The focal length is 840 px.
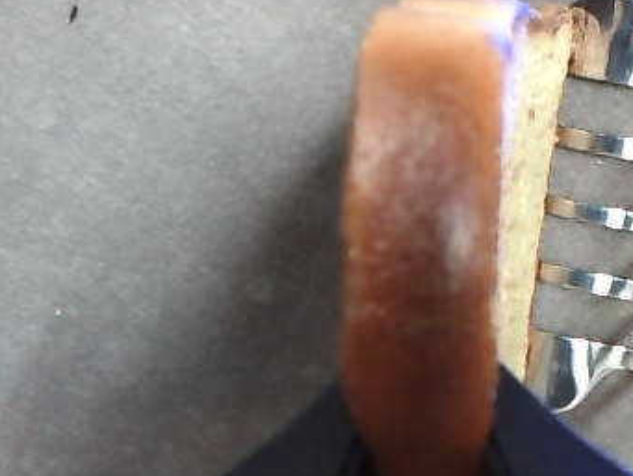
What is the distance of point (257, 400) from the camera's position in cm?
27.3

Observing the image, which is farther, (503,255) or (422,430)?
(503,255)

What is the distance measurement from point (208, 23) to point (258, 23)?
0.016m

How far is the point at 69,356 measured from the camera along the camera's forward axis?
0.294m

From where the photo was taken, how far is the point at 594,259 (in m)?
0.225

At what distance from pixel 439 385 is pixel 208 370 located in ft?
0.642

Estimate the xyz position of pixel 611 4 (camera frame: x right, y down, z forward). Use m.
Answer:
(0.076, -0.060, 0.207)

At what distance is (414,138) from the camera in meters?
0.083

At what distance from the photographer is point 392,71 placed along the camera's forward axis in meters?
0.084

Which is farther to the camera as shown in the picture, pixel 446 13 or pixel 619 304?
pixel 619 304

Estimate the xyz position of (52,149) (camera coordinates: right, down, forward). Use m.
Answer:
(-0.083, -0.028, 0.281)

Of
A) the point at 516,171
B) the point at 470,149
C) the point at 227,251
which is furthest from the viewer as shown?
the point at 227,251

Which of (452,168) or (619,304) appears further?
(619,304)

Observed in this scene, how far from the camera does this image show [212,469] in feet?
0.932

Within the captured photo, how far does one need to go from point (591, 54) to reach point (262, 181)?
0.339 feet

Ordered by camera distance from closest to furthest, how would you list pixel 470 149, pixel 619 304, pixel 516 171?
1. pixel 470 149
2. pixel 516 171
3. pixel 619 304

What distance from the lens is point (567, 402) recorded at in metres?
0.232

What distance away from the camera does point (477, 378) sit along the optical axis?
0.295 ft

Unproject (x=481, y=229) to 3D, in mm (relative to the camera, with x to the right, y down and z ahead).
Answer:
(17, -1, 84)

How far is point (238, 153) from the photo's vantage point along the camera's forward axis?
25.8cm

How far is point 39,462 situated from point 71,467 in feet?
0.040
